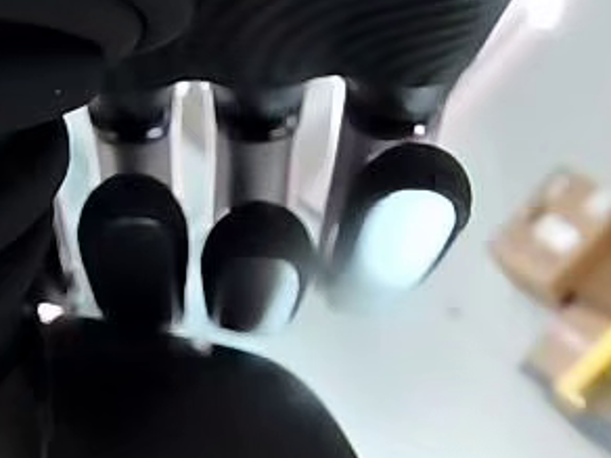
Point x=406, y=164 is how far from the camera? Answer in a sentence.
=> The distance between the camera and point x=406, y=164 comes out to 0.121 m.
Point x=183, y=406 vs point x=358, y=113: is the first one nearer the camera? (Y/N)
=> Y.
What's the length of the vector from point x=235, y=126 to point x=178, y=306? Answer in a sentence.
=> The distance of point x=235, y=126 from point x=178, y=306 is about 0.040 m.
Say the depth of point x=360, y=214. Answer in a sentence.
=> Point x=360, y=214 has a depth from the camera of 0.125 m.
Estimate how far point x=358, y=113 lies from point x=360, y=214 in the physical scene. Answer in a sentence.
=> Point x=360, y=214 and point x=358, y=113 sit about 0.018 m from each other.
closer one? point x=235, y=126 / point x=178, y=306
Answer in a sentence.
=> Looking at point x=235, y=126 and point x=178, y=306, what sits nearer the lens is point x=178, y=306.
